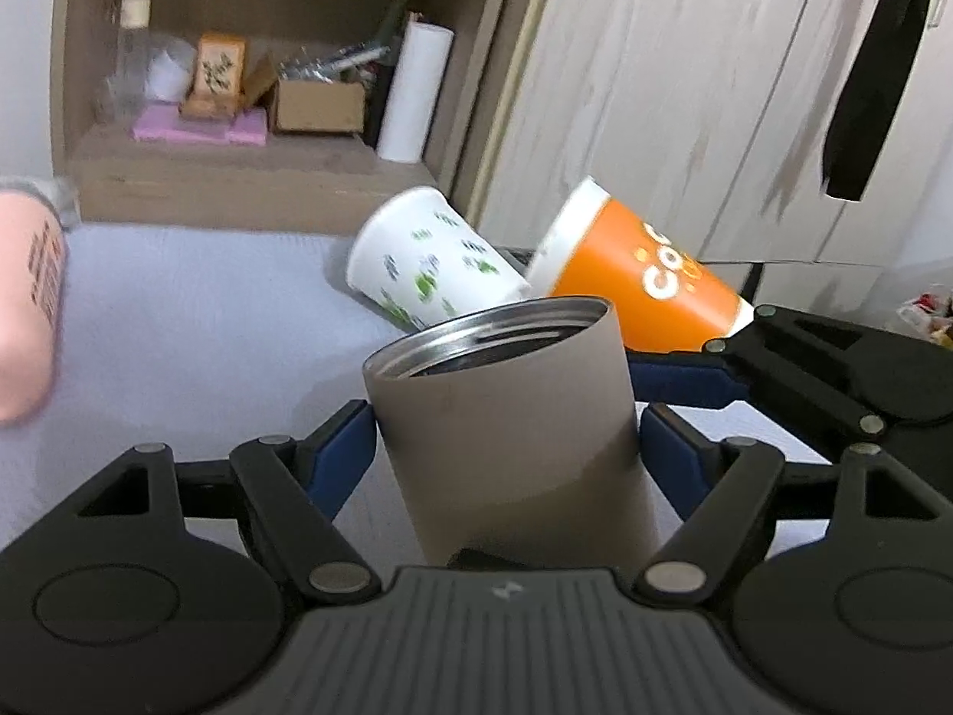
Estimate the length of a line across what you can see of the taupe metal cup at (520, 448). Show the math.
Physical size ≈ 6.1 cm
Edges: (395, 473), (636, 426)
Apparent size = √((636 − 395)² + (473 − 426)²) = 246 px
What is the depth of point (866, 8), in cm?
68.6
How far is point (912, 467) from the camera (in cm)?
11.6
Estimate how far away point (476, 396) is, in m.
0.120
